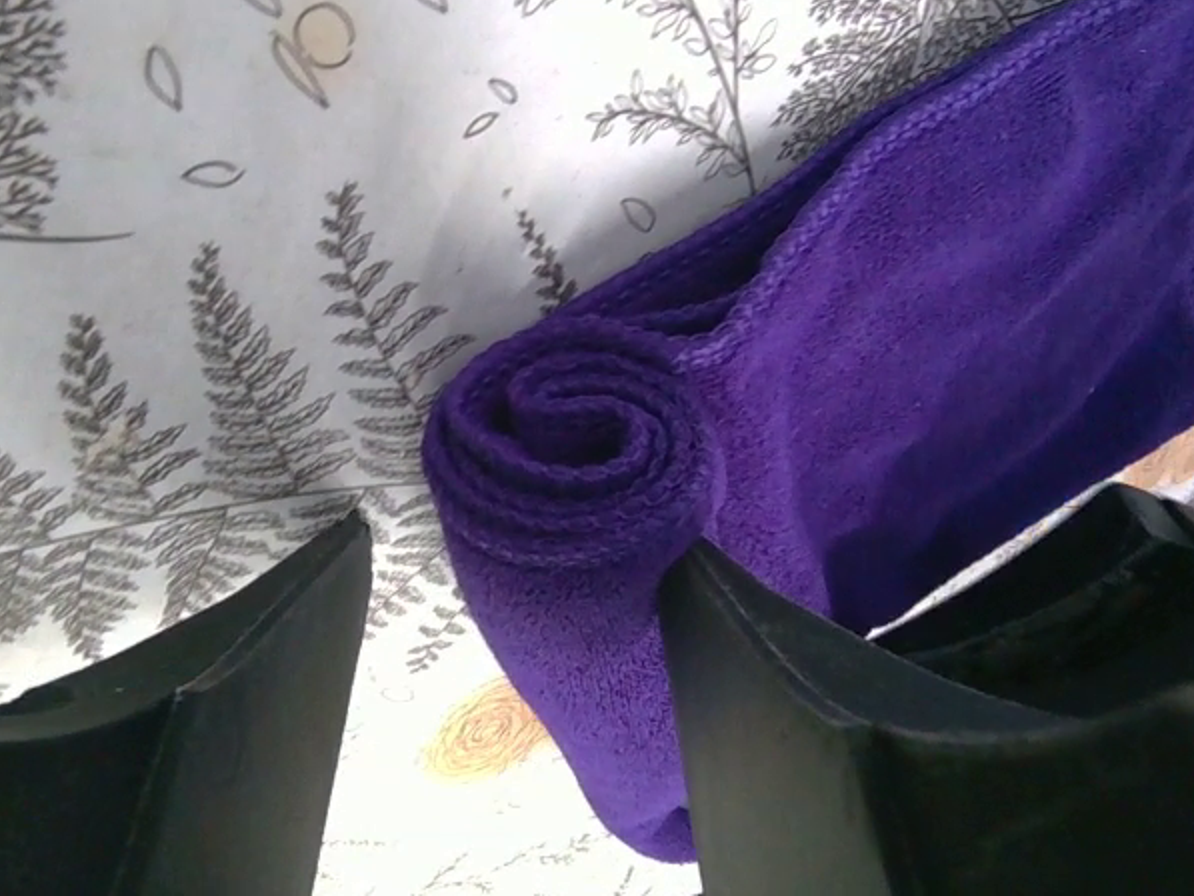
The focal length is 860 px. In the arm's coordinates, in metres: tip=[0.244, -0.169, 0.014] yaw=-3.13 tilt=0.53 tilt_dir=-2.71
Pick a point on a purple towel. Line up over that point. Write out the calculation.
Purple towel: at (877, 367)
Going straight down, the gripper lands at: (508, 537)
Error right in the picture ≈ 0.089 m
Error up in the picture ≈ 0.006 m
Picture right, in the arm's axes = (cos(yaw), sin(yaw)) = (cos(-3.13), sin(-3.13)) = (-1.000, -0.012)
Picture up, in the arm's axes = (-sin(yaw), cos(yaw)) = (0.012, -1.000)
Move = error right · picture right + error up · picture up = 0.089 · (-1.000, -0.012) + 0.006 · (0.012, -1.000) = (-0.089, -0.007) m
Target = tip + move = (0.244, -0.169) + (-0.089, -0.007) = (0.155, -0.176) m
Length of the move = √((-0.089)² + (-0.007)²) = 0.089 m
Lined up to begin with (within 0.02 m)? 0.089 ≥ 0.02, so no
